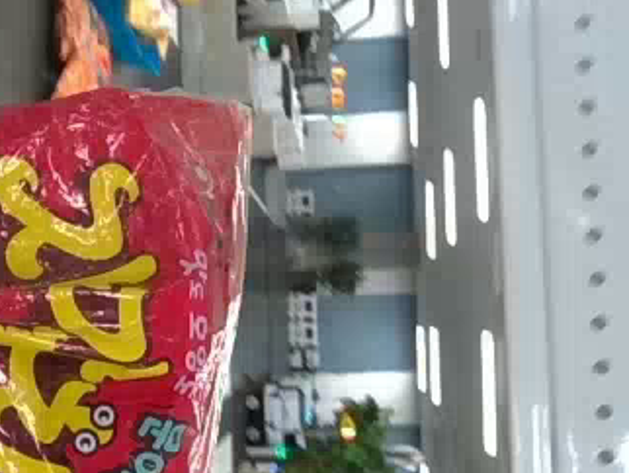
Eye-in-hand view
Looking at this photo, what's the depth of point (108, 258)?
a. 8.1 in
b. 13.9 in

a

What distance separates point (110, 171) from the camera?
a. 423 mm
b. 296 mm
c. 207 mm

c

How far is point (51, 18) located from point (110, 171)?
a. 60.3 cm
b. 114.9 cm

b

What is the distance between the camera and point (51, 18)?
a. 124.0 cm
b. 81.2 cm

a

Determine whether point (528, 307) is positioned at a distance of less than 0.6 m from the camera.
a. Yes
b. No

a

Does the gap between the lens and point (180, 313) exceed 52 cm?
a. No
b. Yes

a

